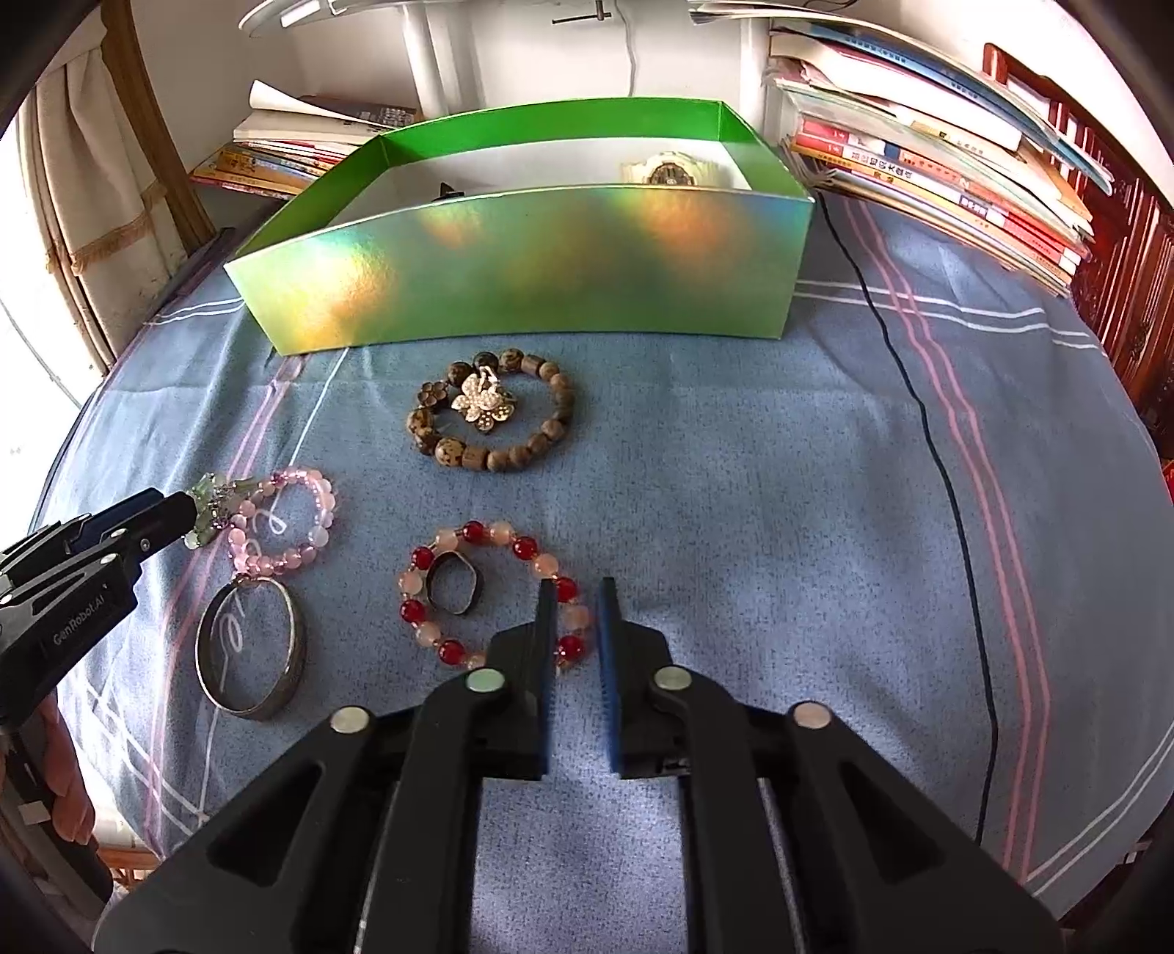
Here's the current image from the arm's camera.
Find the true width of the rhinestone flower charm at pixel x=483, y=398.
23 millimetres.

Find the real distance, not the image one, between the blue cloth at pixel x=760, y=494 and the rhinestone flower charm at pixel x=483, y=398.
107 millimetres.

